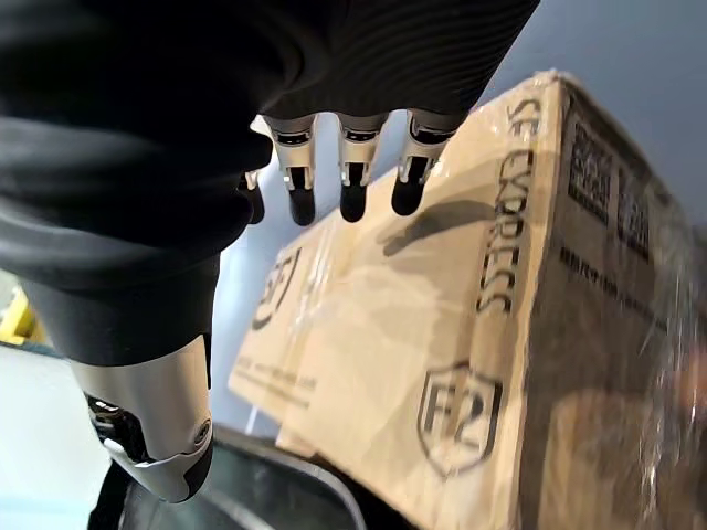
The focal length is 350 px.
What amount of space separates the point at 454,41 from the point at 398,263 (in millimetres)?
119

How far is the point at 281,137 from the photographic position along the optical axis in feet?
0.434

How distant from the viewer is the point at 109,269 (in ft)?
0.201

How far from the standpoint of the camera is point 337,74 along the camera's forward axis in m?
0.083

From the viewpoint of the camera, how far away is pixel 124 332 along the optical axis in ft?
0.235

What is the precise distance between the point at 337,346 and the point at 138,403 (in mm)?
130

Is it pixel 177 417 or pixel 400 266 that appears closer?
pixel 177 417

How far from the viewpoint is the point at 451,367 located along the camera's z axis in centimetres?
13.8

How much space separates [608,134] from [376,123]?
5.17 inches

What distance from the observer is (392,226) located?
20.4cm

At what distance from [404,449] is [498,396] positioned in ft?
0.150

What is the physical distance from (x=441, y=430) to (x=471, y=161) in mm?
125

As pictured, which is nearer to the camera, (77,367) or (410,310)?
(77,367)

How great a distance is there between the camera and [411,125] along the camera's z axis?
4.59 inches

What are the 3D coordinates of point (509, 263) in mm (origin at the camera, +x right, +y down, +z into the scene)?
(67, -7, 135)

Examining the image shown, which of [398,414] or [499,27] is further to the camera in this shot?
[398,414]

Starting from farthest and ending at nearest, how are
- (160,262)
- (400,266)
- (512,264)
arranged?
1. (400,266)
2. (512,264)
3. (160,262)

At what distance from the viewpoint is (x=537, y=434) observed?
115 millimetres

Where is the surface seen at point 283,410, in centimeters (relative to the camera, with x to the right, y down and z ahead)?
(-3.5, 8.3, 22.7)

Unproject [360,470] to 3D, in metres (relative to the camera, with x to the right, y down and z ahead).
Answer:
(0.011, 0.084, 0.156)

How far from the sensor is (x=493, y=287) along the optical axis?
137 mm

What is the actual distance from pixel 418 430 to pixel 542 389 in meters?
0.048

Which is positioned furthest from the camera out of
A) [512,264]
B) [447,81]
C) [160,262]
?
[512,264]
